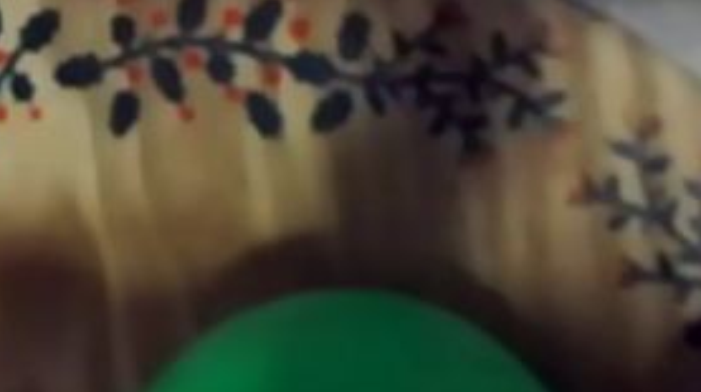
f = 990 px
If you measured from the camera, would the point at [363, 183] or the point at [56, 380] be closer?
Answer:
the point at [363, 183]
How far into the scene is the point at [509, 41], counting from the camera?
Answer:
134 mm
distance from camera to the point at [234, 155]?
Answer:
148 mm
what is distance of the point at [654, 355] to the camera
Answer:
136 mm
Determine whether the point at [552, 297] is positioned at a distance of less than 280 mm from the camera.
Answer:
yep
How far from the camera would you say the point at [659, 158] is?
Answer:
131 mm
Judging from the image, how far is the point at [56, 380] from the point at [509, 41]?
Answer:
97 mm
